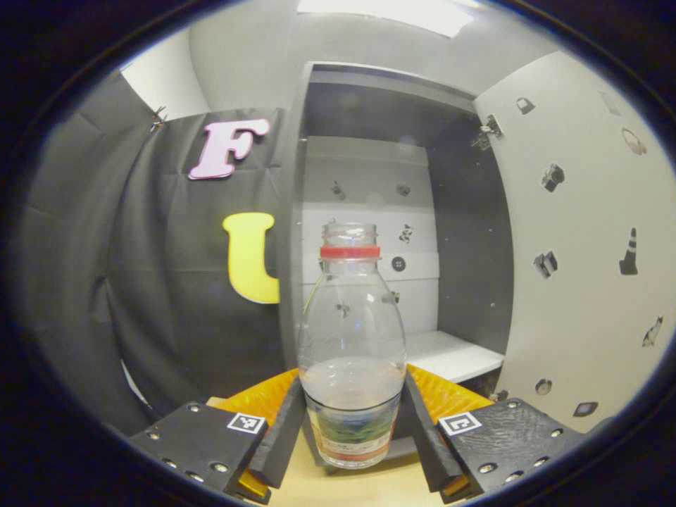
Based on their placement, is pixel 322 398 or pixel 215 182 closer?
pixel 322 398

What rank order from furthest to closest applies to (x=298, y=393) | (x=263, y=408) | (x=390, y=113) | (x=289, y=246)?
(x=390, y=113), (x=289, y=246), (x=298, y=393), (x=263, y=408)

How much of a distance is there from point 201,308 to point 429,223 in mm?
755

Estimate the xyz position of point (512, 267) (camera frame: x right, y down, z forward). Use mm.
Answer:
(303, 25, 307)

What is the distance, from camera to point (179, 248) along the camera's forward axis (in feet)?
2.02

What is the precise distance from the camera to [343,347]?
9.4 centimetres

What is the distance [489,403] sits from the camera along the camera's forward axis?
0.214 ft

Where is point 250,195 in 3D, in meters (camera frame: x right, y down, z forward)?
(-0.302, -0.226, 0.708)

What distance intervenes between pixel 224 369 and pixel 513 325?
818 mm

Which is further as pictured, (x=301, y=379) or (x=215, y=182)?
(x=215, y=182)

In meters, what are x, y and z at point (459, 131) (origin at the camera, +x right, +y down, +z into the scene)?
(0.295, -0.351, 0.423)

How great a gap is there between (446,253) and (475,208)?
0.17 m

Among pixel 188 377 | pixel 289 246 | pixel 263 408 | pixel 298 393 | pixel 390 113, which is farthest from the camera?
pixel 188 377

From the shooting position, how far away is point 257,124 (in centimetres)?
76.0

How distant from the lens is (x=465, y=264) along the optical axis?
452 mm

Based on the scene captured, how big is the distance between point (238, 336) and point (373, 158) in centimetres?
73.9

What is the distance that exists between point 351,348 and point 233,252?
65.6cm

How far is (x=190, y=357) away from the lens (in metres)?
0.57

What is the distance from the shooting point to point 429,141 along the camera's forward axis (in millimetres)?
557

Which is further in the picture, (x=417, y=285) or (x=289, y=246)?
(x=417, y=285)

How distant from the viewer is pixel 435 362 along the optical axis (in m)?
0.34

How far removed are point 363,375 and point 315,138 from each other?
669 millimetres

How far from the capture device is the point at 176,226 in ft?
2.04
